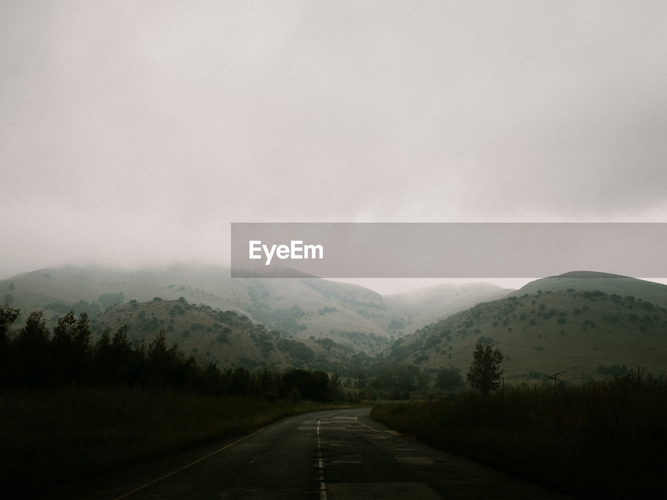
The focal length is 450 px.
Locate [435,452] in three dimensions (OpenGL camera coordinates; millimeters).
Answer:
(4535, -8971, -19936)

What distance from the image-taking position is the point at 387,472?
1452 centimetres

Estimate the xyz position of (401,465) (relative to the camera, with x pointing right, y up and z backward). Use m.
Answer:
(2.42, -7.64, -15.91)

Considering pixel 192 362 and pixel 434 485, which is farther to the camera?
pixel 192 362

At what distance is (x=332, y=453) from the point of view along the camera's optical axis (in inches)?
780

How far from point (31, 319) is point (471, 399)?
158 ft

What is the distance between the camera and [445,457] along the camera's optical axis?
18.3 meters

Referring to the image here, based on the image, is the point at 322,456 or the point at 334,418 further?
the point at 334,418

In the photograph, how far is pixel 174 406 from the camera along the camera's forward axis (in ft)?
103

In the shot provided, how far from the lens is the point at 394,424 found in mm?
34963

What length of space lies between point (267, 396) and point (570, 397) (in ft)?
195

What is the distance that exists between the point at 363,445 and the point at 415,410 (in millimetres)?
13495

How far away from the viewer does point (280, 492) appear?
11440mm

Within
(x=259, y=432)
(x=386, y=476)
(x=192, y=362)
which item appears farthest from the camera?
(x=192, y=362)

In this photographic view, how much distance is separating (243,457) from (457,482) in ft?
31.4

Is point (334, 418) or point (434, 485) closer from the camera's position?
point (434, 485)

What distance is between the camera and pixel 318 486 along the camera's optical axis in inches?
484

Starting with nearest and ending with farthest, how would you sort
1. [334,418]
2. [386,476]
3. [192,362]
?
[386,476] → [334,418] → [192,362]

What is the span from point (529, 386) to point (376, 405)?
135 feet

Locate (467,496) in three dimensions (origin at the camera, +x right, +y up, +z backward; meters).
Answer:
(3.20, -5.93, -10.78)

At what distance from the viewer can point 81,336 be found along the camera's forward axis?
5322cm

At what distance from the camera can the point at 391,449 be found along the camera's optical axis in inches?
825

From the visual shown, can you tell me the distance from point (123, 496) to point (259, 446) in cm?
1233
